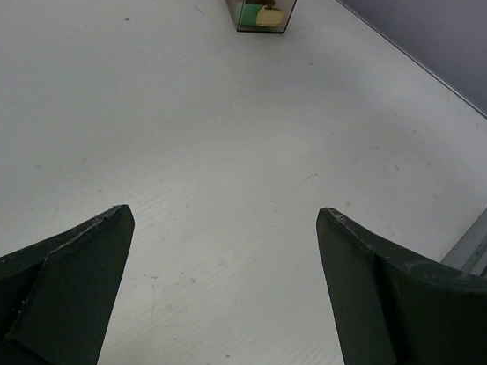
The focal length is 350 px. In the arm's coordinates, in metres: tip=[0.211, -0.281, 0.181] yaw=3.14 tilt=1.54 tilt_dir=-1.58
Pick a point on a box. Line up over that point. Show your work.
Box: pixel (261, 9)
Where the gripper would land: (177, 317)
Error right in the picture ≈ 0.067 m
Error up in the picture ≈ 0.410 m
Picture right, in the arm's axes = (cos(yaw), sin(yaw)) = (cos(3.14), sin(3.14)) = (-1.000, 0.002)
Picture up, in the arm's axes = (-sin(yaw), cos(yaw)) = (-0.002, -1.000)
Move = error right × picture right + error up × picture up = 0.067 × (-1.000, 0.002) + 0.410 × (-0.002, -1.000) = (-0.068, -0.410) m
Target = tip + move = (0.211, -0.281) + (-0.068, -0.410) = (0.143, -0.691) m
Length of the move = √((-0.068)² + (-0.410)²) = 0.416 m
Already lined up (within 0.02 m)? 0.416 ≥ 0.02, so no
